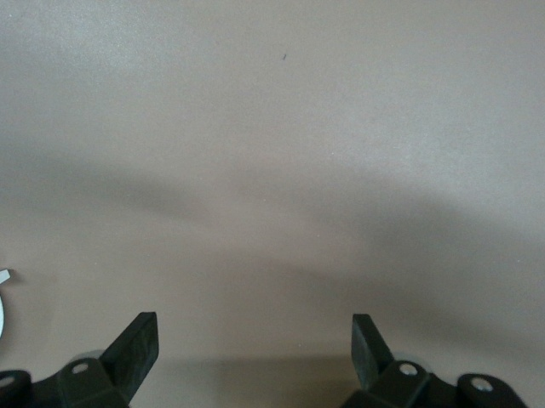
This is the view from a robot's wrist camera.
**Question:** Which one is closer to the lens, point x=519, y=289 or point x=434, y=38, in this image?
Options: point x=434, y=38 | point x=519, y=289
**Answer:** point x=434, y=38

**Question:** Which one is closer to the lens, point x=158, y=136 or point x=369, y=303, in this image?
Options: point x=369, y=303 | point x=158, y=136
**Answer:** point x=158, y=136

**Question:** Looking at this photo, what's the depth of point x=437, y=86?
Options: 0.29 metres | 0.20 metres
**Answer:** 0.29 metres

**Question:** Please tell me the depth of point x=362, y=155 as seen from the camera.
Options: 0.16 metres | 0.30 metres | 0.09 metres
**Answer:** 0.30 metres

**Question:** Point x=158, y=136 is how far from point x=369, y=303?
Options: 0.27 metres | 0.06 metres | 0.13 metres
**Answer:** 0.27 metres

